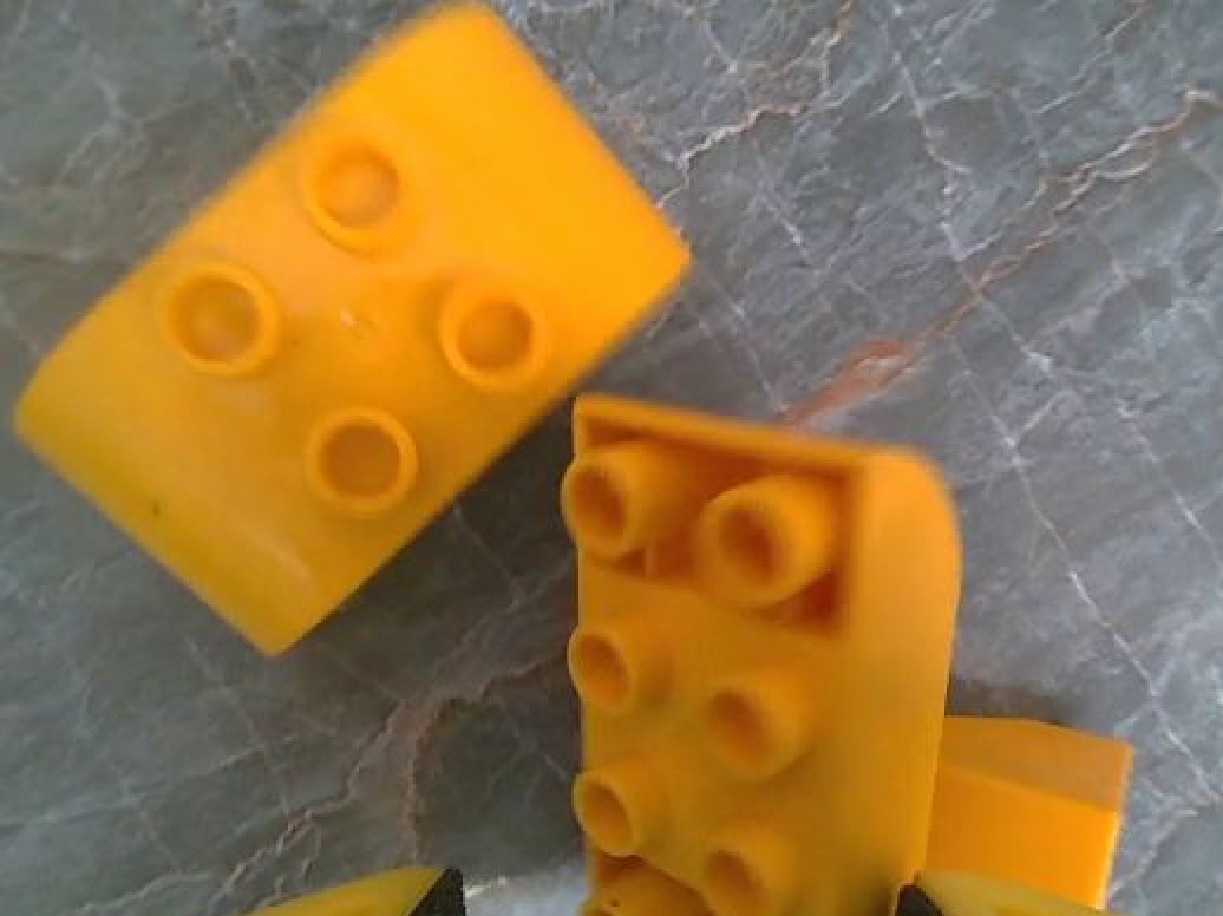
Q: What is the direct line distance between the sloped orange brick located at (754, 709) and the rounded orange brick located at (350, 331), in centimetres?
A: 4.7 cm.
Q: Grasp planning: width of the rounded orange brick located at (350, 331), in centimetres?
A: 3.1 cm.
Q: Report the depth value at the sloped orange brick located at (754, 709). Answer in centimetres.
A: 7.9 cm.
Q: Compute the real length of the rounded orange brick located at (350, 331). Answer in centimetres.
A: 5.4 cm.
